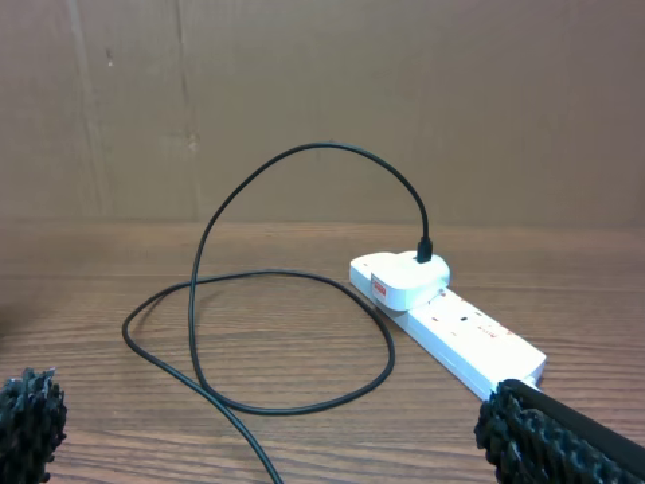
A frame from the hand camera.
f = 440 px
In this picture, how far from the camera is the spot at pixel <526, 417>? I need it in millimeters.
About 88 millimeters from the camera.
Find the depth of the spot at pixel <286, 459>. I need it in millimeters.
The spot at pixel <286, 459> sits about 284 millimeters away.
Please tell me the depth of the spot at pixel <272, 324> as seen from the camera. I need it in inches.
Approximately 16.2 inches.
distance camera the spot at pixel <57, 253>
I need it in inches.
Roughly 20.9 inches.
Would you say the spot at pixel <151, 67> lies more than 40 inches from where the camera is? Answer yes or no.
no
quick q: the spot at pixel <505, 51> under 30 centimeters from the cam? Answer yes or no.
no
